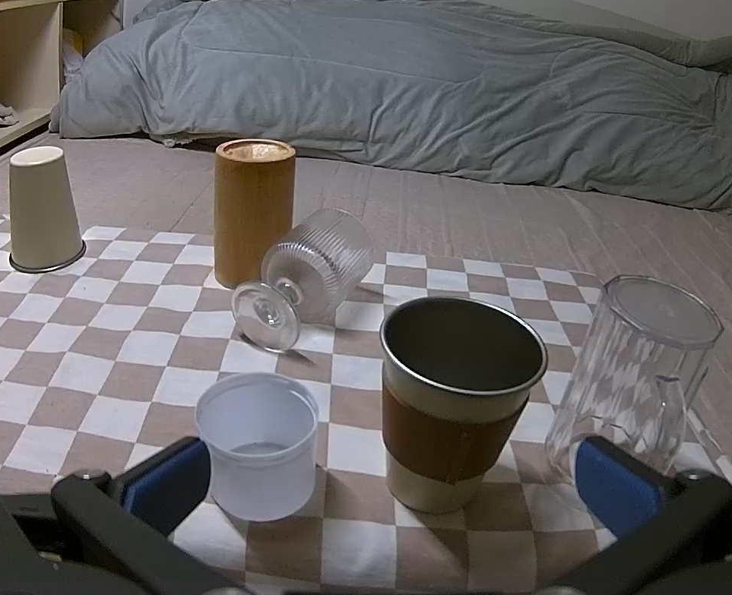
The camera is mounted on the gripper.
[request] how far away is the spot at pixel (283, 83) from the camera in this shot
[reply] 41.4in
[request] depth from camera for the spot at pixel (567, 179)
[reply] 43.8in
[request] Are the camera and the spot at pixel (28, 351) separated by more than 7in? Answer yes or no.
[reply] yes
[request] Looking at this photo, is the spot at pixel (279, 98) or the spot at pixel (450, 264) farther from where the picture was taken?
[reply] the spot at pixel (279, 98)
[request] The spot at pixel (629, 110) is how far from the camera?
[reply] 45.0in
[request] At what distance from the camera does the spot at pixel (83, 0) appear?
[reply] 48.9in
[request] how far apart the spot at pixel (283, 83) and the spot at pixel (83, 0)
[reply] 29.3in
